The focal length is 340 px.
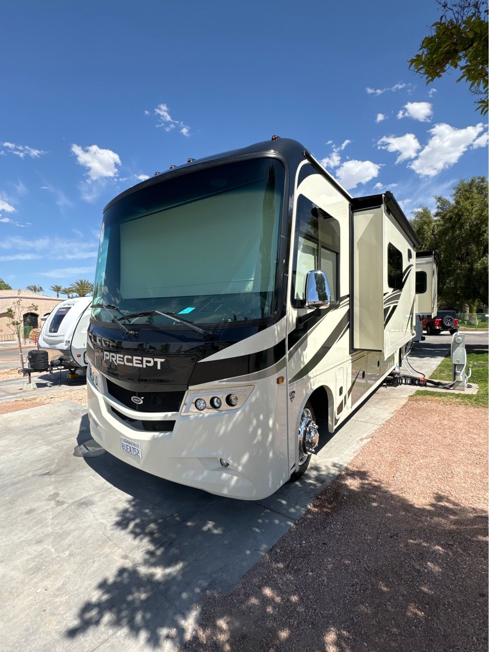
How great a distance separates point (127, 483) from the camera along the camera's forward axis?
12.7 feet

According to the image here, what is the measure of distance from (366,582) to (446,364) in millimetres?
10149

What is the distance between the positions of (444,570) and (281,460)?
52.2 inches

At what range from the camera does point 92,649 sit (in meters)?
1.97

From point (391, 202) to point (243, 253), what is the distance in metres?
2.79

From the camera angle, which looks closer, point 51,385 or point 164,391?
point 164,391

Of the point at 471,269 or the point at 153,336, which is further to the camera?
the point at 471,269

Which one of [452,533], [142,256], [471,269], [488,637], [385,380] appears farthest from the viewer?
[471,269]

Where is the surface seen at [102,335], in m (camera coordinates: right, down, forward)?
(-1.38, 0.09, 3.36)

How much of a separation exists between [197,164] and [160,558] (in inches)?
131

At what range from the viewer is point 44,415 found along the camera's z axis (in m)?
6.70

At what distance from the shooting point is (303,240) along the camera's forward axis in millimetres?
3043

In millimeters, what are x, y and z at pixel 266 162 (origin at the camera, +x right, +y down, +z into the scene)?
(180, -1336, 2824)

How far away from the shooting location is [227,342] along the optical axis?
2.55m

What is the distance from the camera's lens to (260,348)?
2566 millimetres

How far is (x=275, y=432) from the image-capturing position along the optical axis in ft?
8.97

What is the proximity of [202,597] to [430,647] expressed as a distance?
1.36 metres

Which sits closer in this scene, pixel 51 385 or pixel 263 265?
pixel 263 265

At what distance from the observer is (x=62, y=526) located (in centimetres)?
312

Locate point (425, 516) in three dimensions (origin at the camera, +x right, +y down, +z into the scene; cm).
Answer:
(161, 170, 306)

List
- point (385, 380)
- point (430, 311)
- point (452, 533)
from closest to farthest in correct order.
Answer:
1. point (452, 533)
2. point (385, 380)
3. point (430, 311)

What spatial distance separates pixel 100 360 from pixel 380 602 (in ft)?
9.75

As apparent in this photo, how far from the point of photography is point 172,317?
2.72 m
